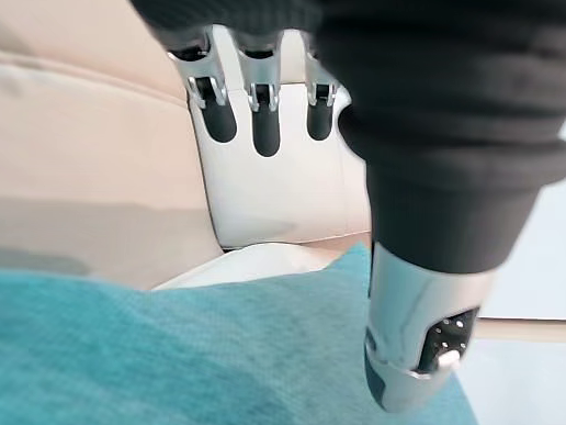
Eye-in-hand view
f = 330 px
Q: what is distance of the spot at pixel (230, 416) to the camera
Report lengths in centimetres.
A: 8.9
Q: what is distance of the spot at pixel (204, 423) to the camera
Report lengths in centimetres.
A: 8.5
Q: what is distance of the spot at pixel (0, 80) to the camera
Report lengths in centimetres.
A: 21.9
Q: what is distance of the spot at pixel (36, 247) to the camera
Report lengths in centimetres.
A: 23.0
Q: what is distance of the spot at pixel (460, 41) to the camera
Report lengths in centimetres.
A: 3.8
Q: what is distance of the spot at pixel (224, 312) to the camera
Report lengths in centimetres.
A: 13.9
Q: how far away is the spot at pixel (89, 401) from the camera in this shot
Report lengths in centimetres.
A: 7.4
